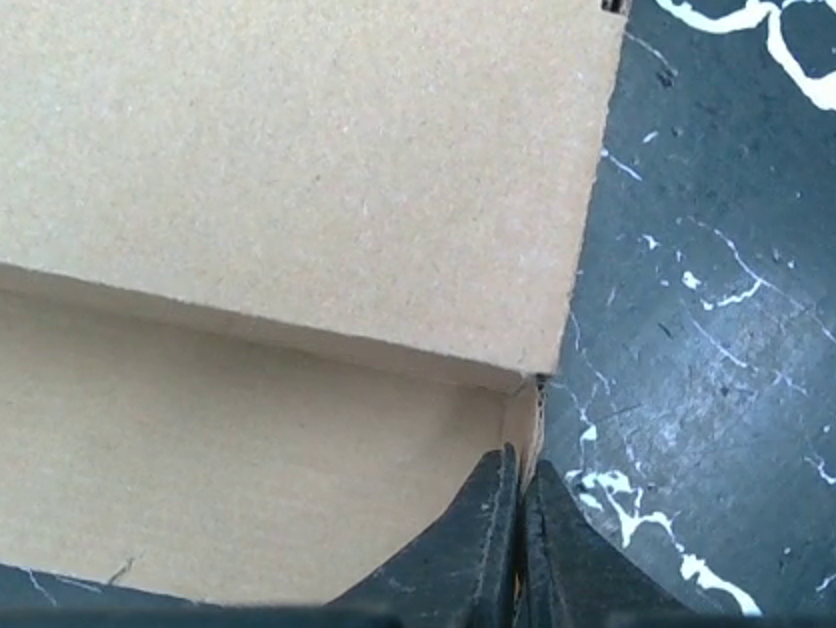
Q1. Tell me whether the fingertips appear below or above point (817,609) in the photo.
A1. The fingertips appear above point (817,609) in the photo.

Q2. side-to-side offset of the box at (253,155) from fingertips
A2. Something like 1.7 in left.

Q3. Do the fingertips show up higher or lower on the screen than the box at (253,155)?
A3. The fingertips are lower in the photo.

